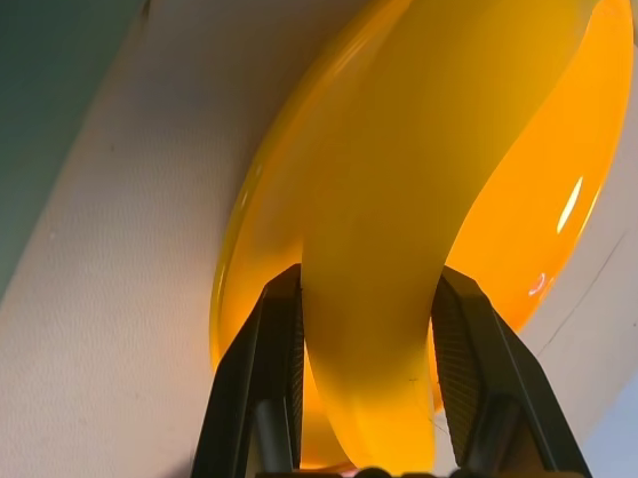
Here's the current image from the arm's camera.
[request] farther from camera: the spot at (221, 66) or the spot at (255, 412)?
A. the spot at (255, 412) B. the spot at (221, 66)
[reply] B. the spot at (221, 66)
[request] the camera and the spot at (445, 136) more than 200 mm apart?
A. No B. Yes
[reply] A. No
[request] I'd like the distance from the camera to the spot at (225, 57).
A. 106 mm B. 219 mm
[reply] A. 106 mm
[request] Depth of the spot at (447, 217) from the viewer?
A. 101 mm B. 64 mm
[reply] A. 101 mm
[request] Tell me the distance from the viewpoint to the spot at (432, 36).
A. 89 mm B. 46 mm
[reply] A. 89 mm
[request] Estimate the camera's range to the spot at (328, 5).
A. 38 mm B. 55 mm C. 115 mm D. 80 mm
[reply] C. 115 mm
